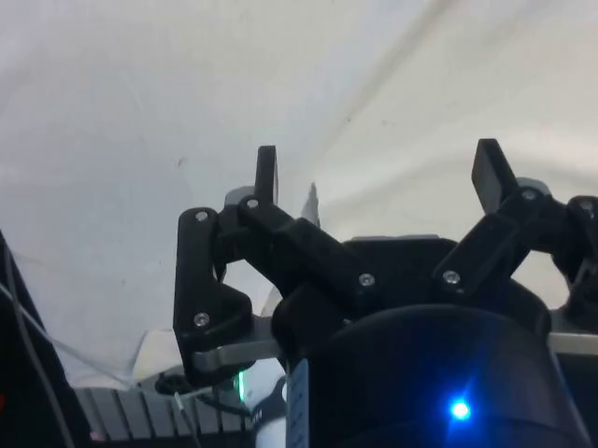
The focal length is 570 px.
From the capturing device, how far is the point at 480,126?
0.634 m

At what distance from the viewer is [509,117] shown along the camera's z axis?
2.064ft

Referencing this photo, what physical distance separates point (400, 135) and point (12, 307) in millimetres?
553

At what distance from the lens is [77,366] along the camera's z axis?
880 millimetres

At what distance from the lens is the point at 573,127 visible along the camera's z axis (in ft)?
2.119

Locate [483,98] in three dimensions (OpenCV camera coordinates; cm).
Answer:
(19.5, -14.5, 61.0)

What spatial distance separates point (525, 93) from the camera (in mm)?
611

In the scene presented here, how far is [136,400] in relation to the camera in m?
0.956

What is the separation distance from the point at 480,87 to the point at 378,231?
0.218 meters

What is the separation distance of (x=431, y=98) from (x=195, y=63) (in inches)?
9.68

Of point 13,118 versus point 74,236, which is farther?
point 74,236

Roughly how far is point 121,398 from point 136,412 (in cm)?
4.8

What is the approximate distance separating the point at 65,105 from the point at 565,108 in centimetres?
52.7

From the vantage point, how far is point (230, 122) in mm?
602

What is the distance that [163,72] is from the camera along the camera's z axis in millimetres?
556

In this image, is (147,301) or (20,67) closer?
(20,67)

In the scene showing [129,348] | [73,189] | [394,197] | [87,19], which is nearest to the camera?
[87,19]

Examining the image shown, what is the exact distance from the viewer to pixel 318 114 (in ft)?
1.981

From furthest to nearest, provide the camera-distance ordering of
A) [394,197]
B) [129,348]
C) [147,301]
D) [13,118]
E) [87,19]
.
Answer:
[129,348], [147,301], [394,197], [13,118], [87,19]

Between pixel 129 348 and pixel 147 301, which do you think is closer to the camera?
pixel 147 301

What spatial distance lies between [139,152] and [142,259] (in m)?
0.167

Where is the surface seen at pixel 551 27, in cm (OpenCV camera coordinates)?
(24.6, -20.3, 56.3)

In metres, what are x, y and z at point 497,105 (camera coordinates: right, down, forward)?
(0.212, -0.139, 0.617)
